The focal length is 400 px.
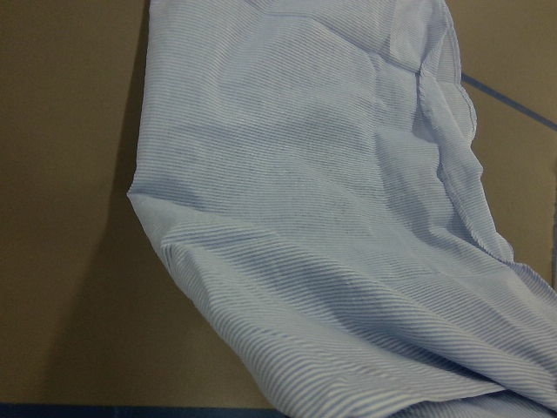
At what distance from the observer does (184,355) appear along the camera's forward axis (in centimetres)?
32.2

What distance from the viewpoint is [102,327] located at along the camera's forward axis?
296mm

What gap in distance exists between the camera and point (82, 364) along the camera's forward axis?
289 millimetres

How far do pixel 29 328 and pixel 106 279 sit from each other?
5.8cm

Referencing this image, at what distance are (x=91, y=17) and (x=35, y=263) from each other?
18.4cm

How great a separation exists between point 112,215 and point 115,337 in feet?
0.297

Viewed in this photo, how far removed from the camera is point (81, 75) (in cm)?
29.7

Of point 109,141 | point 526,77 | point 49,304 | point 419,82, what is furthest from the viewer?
point 526,77

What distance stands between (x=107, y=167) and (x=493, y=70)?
48.8cm

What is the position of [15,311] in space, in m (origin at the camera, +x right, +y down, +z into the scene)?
(-0.178, 0.067, 0.272)

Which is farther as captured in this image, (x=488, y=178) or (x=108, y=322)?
(x=488, y=178)

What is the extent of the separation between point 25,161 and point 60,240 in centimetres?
5.9

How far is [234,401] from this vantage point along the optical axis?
33.5 cm

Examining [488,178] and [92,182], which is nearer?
[92,182]

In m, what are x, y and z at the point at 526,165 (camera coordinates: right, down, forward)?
(0.334, -0.063, 0.546)

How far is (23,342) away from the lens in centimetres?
27.4

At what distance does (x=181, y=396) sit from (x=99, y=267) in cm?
12.0

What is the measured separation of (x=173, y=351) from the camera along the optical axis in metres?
0.318

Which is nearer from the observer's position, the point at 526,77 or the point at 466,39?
the point at 466,39

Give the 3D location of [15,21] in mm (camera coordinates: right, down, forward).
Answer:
(-183, -132, 278)

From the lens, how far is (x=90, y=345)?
0.292m

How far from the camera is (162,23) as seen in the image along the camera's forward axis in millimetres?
318

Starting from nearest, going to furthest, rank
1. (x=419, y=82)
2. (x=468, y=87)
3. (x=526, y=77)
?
(x=419, y=82) < (x=468, y=87) < (x=526, y=77)
